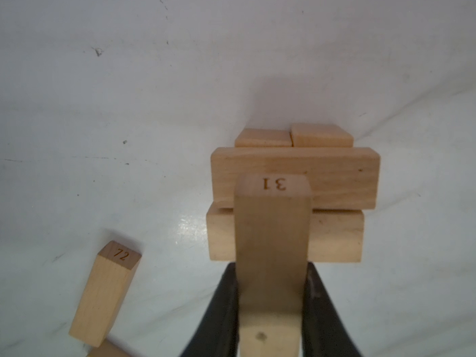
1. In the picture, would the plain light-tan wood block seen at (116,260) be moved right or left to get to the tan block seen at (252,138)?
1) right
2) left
1
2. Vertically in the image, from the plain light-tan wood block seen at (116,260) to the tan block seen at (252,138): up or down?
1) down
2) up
2
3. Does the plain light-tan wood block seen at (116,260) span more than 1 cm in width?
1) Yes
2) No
1
